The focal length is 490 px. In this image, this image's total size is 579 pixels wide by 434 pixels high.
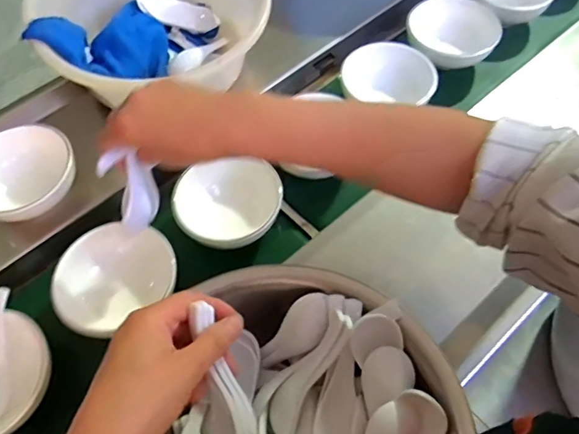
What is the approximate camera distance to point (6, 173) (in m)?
0.510

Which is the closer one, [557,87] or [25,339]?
[25,339]

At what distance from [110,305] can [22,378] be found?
0.101 meters

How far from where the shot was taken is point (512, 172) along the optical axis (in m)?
0.308

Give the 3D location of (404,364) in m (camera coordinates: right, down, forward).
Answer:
(0.081, 0.105, 0.348)

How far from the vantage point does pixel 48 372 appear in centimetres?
44.6

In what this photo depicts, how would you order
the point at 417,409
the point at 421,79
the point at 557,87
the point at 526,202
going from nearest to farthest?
the point at 526,202
the point at 417,409
the point at 421,79
the point at 557,87

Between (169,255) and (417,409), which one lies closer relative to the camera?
(417,409)

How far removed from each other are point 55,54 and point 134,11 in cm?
15.0

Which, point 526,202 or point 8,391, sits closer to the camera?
point 526,202

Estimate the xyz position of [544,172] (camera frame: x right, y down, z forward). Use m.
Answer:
(0.150, -0.026, 0.291)

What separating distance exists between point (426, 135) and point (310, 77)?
376 mm

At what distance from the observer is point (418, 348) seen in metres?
0.349

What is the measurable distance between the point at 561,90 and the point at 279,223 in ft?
1.471

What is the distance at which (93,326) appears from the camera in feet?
1.525

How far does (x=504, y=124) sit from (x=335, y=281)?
6.43 inches

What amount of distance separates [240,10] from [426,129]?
381 mm

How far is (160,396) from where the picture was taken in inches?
10.78

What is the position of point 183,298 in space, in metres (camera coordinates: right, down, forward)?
(-0.072, 0.055, 0.329)

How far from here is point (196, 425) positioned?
38.7 centimetres

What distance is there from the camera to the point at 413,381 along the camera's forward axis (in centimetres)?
34.4

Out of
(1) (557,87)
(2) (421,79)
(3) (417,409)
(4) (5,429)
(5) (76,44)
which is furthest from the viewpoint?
(1) (557,87)

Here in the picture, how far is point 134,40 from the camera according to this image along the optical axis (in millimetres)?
576
